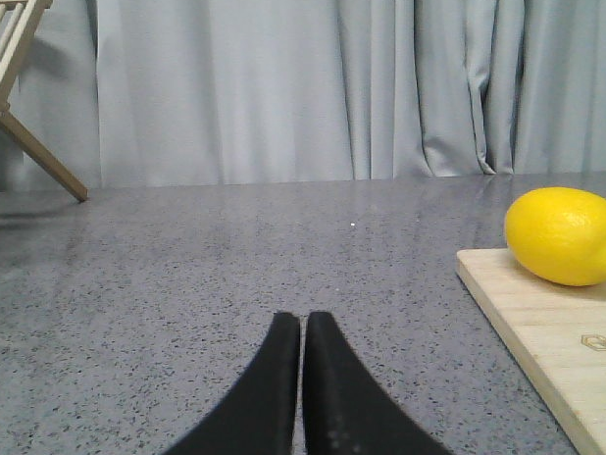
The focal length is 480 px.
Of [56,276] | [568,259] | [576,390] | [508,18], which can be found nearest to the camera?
[576,390]

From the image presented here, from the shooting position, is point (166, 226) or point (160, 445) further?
point (166, 226)

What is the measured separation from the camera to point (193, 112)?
685mm

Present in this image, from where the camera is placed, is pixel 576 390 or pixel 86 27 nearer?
pixel 576 390

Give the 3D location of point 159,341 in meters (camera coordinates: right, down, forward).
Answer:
(-0.094, 0.075, 0.322)

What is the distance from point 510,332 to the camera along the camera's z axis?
290 millimetres

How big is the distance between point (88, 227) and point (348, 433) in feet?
1.80

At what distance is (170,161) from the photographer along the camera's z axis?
0.71 m

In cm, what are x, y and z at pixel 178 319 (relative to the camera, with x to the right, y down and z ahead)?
(-8.8, 6.5, 34.9)

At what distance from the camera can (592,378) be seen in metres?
0.24

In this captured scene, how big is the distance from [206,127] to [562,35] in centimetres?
50.6

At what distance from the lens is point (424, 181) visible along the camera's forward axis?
686mm

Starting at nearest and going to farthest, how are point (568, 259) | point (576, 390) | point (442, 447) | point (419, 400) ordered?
point (442, 447)
point (576, 390)
point (419, 400)
point (568, 259)

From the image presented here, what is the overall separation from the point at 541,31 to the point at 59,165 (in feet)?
2.10

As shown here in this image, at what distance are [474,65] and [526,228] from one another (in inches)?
15.13

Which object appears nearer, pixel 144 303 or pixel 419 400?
pixel 419 400

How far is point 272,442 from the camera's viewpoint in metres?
0.06

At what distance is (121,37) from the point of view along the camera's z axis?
0.65 metres

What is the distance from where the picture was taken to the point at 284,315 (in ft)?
0.36

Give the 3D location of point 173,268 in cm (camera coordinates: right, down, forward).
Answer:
(-11.6, 3.6, 43.5)

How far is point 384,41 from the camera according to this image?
2.096 ft

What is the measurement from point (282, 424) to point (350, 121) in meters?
0.66

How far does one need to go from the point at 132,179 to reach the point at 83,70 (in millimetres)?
164
